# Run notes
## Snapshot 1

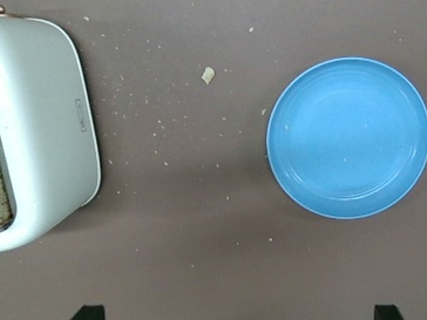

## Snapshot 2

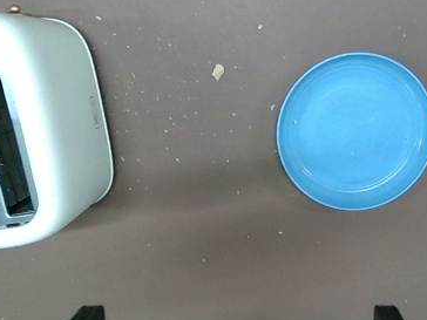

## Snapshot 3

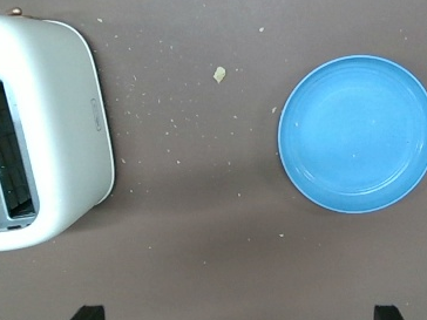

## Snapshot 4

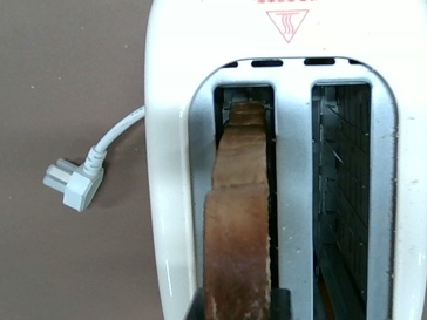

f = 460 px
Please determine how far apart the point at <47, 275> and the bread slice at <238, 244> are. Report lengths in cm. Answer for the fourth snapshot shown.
30.5 cm
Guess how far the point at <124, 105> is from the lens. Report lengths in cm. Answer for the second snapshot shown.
58.5 cm
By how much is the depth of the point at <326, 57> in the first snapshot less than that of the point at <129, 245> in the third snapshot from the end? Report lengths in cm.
9.3 cm
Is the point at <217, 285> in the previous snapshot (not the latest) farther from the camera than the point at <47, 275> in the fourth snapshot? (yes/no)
Yes
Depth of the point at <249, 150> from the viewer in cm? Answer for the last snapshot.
17.5 cm
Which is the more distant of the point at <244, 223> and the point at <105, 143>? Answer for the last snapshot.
The point at <105, 143>
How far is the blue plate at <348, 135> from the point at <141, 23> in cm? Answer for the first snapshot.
28.4 cm
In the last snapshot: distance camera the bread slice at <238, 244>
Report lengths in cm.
13.5 cm
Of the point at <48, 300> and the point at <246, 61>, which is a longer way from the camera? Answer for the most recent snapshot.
The point at <48, 300>
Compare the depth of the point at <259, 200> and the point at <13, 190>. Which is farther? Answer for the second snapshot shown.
The point at <259, 200>
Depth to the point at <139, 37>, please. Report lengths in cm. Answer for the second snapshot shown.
56.4 cm
